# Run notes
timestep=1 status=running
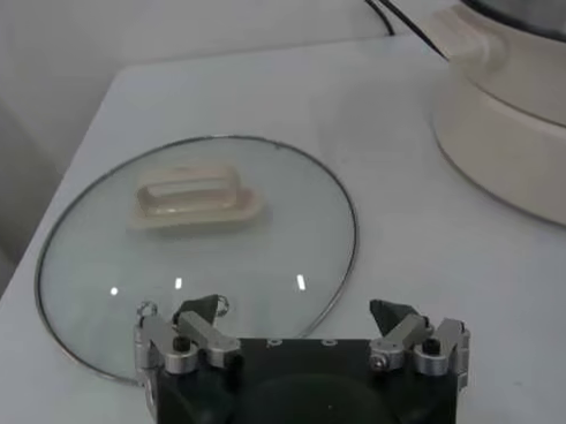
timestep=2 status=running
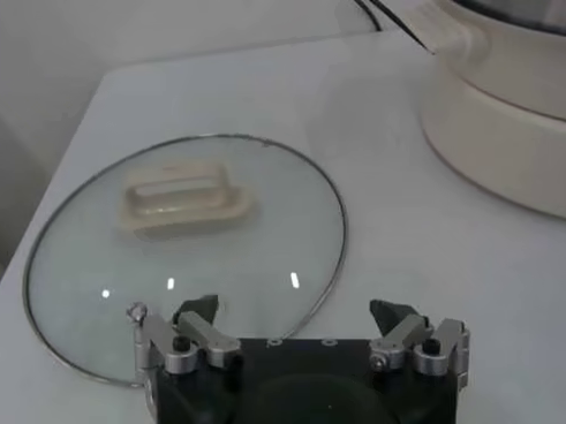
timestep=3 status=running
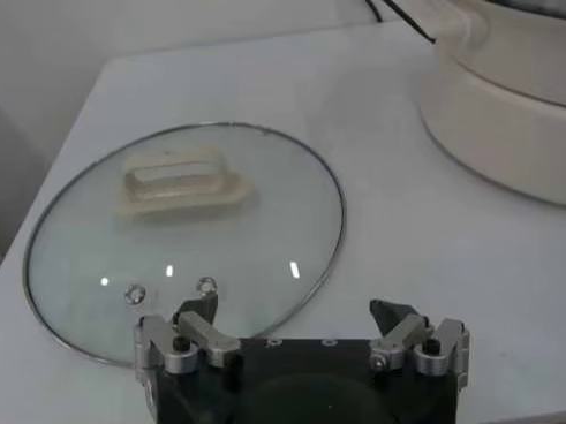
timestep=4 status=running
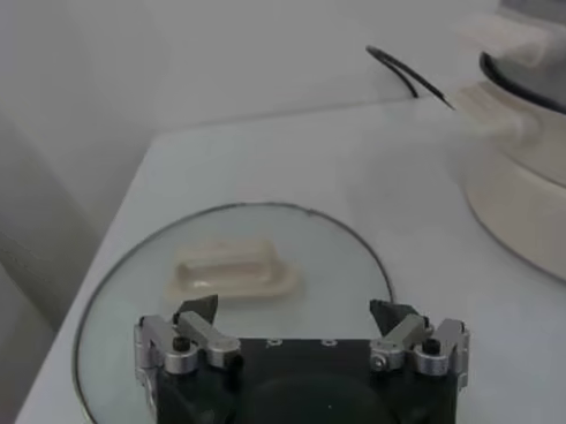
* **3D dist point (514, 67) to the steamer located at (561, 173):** 91 mm
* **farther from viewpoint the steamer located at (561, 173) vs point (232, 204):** point (232, 204)
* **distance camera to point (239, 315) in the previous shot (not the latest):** 276 mm
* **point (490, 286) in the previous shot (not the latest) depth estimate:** 281 mm
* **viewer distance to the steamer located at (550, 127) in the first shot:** 285 mm
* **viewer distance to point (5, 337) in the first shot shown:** 287 mm
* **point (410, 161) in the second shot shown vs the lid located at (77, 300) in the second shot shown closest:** the lid located at (77, 300) in the second shot shown
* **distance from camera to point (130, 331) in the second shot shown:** 278 mm
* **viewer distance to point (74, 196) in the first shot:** 400 mm
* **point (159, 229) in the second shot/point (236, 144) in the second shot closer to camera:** point (159, 229) in the second shot
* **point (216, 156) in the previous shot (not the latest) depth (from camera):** 310 mm
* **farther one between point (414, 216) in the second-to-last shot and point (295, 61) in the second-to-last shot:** point (295, 61) in the second-to-last shot
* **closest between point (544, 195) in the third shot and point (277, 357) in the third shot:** point (277, 357) in the third shot
